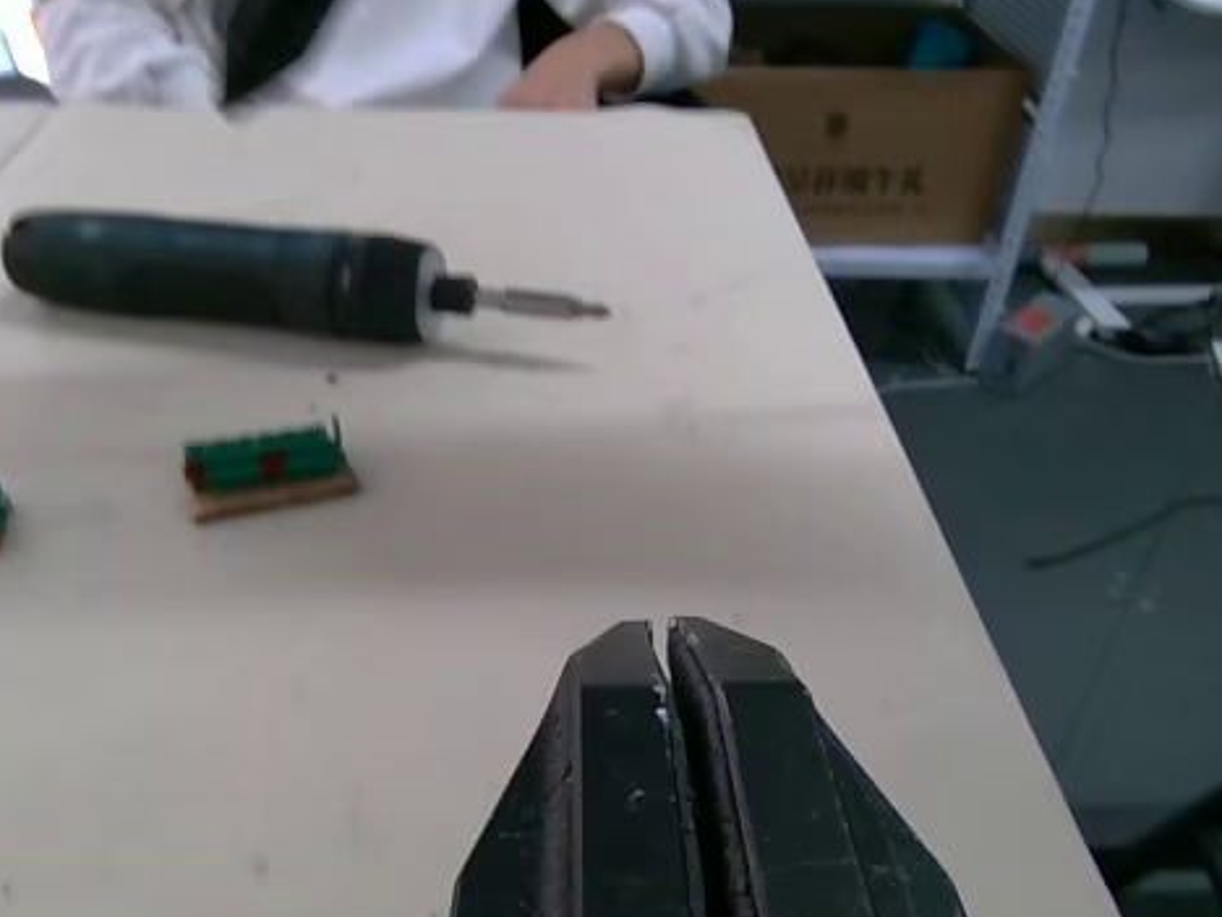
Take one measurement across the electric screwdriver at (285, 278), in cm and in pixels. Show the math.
True span ≈ 22.9 cm
Edges: (2, 248), (607, 312)
Span in pixels = √((607 − 2)² + (312 − 248)²) = 608 px
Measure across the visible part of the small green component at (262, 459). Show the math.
True span ≈ 4.7 cm
Edges: (183, 471), (341, 448)
Span in pixels = √((341 − 183)² + (471 − 448)²) = 160 px
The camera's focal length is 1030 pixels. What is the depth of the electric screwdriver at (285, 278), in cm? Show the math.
Depth = focal length × true span ÷ span in pixels = 1030 × 22.9 ÷ 608 = 38.8 cm
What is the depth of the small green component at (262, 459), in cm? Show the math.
Depth = focal length × true span ÷ span in pixels = 1030 × 4.7 ÷ 160 = 30.3 cm
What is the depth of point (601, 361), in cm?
38.4
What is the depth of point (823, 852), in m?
0.064
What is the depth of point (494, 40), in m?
1.006
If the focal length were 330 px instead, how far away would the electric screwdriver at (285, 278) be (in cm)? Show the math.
Depth = focal length × true span ÷ span in pixels = 330 × 22.9 ÷ 608 = 12.4 cm
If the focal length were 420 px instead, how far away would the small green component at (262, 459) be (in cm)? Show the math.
Depth = focal length × true span ÷ span in pixels = 420 × 4.7 ÷ 160 = 12.3 cm
